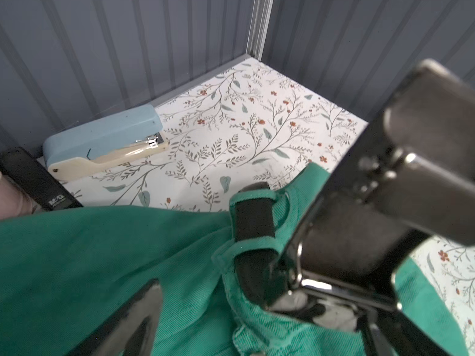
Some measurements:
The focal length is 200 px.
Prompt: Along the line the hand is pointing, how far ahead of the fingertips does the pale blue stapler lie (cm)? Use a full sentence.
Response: Moving straight along its axis, the tool tip reaches the level of the pale blue stapler after 21.5 cm.

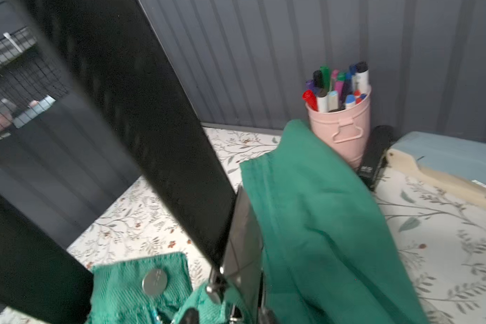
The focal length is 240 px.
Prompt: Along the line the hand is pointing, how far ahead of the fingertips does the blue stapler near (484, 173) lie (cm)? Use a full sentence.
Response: Moving straight along its axis, the tool tip reaches the level of the blue stapler after 19.1 cm.

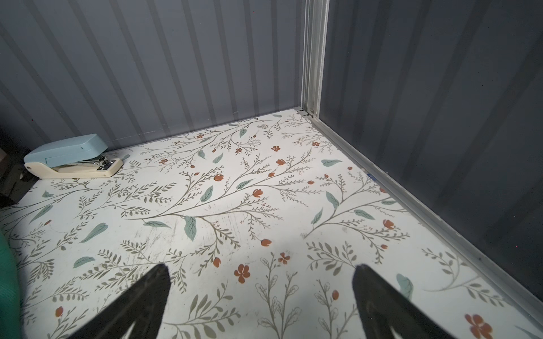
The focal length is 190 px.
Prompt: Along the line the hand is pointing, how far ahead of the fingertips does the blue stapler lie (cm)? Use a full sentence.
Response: Moving straight along its axis, the tool tip reaches the level of the blue stapler after 22.7 cm.

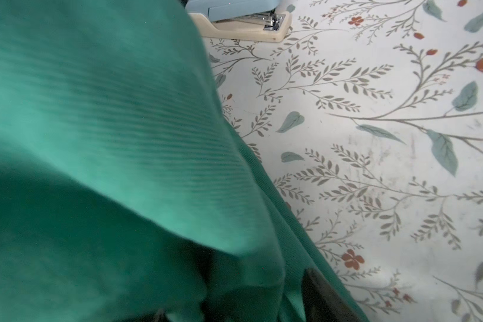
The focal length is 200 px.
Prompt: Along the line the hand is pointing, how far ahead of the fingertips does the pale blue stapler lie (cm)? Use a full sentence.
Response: Moving straight along its axis, the tool tip reaches the level of the pale blue stapler after 25.1 cm.

